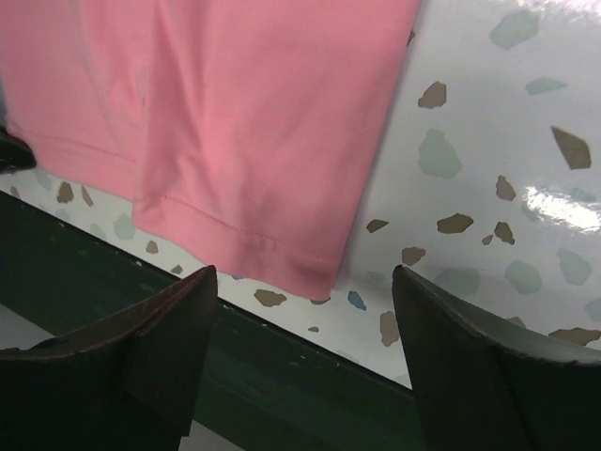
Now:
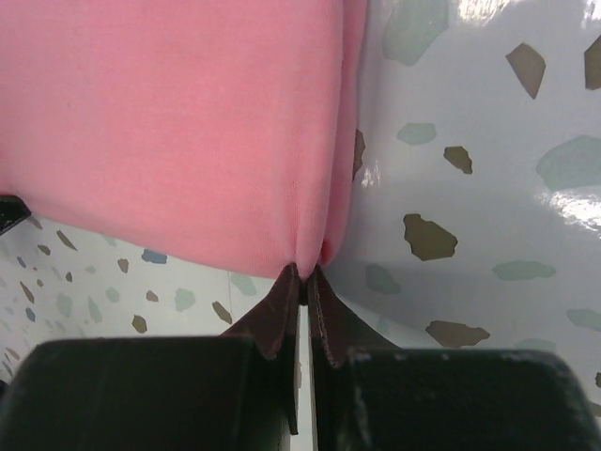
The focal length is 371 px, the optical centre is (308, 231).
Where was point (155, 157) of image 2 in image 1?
out of view
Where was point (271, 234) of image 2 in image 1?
out of view
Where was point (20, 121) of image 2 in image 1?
out of view
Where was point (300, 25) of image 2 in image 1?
out of view
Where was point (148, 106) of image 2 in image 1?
out of view
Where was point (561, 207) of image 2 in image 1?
out of view
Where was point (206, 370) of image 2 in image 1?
on the gripper
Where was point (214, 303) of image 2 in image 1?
out of view
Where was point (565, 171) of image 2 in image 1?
out of view
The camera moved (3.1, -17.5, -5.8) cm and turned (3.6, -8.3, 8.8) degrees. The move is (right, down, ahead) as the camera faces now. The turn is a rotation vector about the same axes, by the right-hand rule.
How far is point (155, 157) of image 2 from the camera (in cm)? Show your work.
Match in image 1: out of view, so can't triangulate
Depth ≈ 15.2 cm
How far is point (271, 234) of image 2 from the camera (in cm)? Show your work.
Match in image 1: out of view, so can't triangulate
Depth ≈ 14.1 cm
